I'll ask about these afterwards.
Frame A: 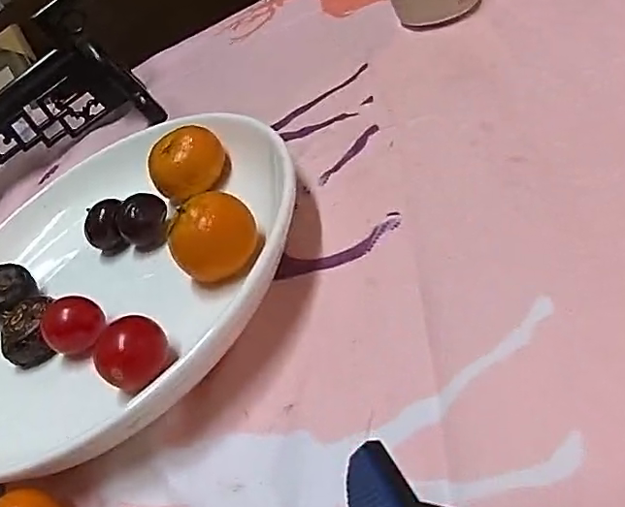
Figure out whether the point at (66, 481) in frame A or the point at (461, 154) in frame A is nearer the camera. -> the point at (66, 481) in frame A
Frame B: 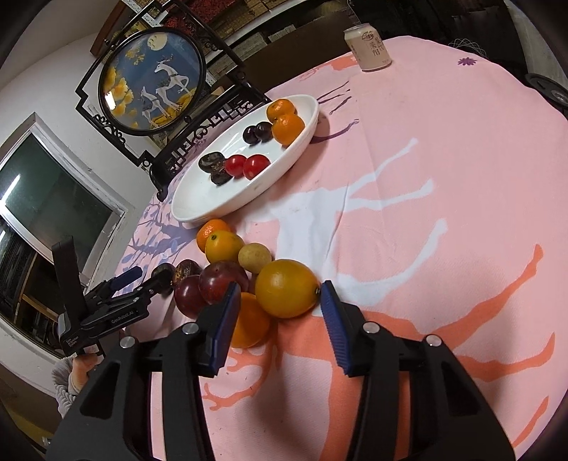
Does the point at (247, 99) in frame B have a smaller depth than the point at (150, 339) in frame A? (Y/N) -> N
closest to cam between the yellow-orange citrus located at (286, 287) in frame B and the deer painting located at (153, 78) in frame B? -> the yellow-orange citrus
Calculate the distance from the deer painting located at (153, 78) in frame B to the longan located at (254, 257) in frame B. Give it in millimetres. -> 551 mm
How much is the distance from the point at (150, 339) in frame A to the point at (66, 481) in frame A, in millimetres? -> 74 mm
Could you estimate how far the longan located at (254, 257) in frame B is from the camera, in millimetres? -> 160 mm
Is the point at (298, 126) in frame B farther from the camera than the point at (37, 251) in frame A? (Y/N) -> N
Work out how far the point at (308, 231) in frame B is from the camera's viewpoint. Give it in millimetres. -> 169 mm
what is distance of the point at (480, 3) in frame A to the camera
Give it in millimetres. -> 385 mm
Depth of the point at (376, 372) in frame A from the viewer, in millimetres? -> 207 mm
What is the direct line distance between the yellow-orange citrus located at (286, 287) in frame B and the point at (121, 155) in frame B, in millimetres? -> 1601 mm
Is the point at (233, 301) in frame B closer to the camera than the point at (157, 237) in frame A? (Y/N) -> Y
